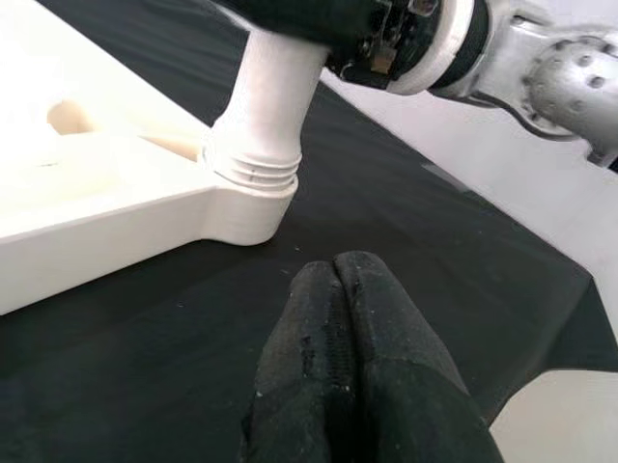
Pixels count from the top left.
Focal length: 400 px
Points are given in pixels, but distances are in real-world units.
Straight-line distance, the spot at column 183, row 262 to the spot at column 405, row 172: 0.369 m.
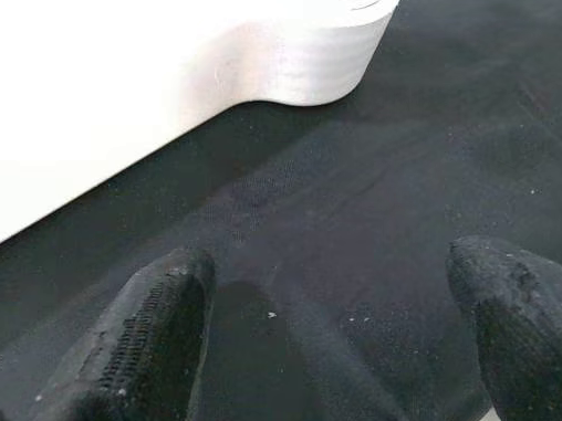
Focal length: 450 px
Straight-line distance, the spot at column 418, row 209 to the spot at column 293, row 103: 0.059 m.
